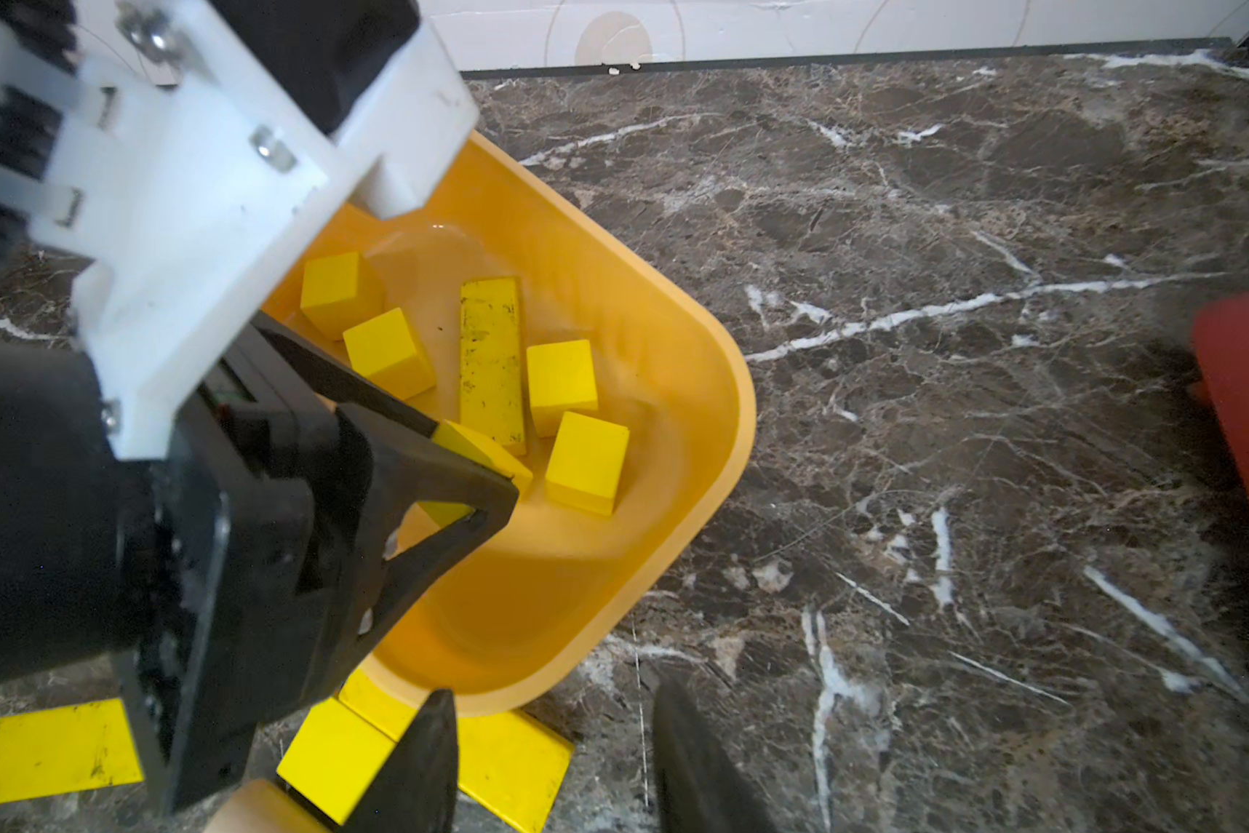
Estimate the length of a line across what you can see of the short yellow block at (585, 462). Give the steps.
Real size ≈ 2.9 cm
Edge pixels: (552, 453), (620, 472)
Size in pixels = √((620 − 552)² + (472 − 453)²) = 71 px
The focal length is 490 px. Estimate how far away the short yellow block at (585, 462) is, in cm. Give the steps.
Depth = focal length × real size / size in pixels = 490 × 2.9 / 71 = 20.0 cm
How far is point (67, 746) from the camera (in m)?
0.197
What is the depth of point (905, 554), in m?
0.208
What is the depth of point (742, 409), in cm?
16.7
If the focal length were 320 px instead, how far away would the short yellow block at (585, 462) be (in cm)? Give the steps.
Depth = focal length × real size / size in pixels = 320 × 2.9 / 71 = 13.1 cm
